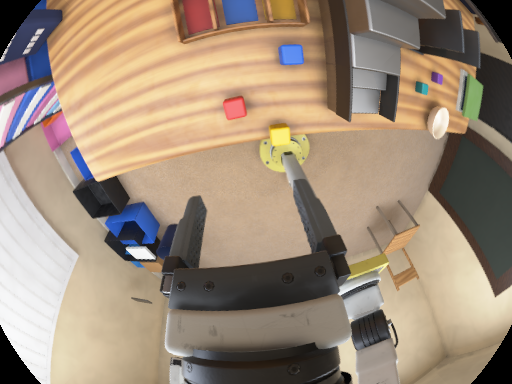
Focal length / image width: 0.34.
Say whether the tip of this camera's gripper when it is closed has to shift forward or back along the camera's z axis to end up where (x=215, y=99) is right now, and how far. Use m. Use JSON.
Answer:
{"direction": "forward", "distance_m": 0.190}

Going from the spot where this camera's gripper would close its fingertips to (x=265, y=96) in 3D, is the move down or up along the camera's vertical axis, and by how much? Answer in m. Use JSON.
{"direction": "up", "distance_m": 0.202}

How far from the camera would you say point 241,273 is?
6.4cm

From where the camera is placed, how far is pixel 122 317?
1.300 metres

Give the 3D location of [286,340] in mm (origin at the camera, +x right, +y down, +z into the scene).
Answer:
(10, 48, 41)

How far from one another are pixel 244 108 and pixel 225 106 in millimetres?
37

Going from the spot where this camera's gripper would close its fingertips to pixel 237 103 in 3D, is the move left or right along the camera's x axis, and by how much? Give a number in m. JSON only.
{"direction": "left", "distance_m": 0.029}

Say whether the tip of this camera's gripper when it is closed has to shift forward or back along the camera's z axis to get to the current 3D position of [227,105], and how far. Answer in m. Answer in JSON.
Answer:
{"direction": "forward", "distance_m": 0.170}

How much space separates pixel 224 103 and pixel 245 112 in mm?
45

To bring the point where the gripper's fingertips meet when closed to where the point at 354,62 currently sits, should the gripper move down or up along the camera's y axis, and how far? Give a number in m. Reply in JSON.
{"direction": "up", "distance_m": 0.210}

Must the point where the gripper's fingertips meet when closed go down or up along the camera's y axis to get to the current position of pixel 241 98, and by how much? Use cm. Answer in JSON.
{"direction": "up", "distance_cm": 17.9}

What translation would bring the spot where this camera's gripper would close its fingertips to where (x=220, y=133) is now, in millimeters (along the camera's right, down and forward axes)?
(-74, -135, 241)

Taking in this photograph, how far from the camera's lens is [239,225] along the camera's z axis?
1.721 m

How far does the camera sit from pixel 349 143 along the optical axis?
1.216 meters

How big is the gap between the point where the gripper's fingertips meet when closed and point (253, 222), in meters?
1.605

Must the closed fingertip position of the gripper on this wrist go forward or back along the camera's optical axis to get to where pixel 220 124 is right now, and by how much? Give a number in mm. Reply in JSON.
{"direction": "forward", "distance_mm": 227}

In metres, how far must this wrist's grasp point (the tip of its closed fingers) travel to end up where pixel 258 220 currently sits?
1.588

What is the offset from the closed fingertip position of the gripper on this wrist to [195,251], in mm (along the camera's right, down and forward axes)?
(-31, 34, -32)

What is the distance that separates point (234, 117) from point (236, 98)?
0.038 meters

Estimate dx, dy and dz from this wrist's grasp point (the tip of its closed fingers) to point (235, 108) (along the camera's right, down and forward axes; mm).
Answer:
(-33, -163, 175)
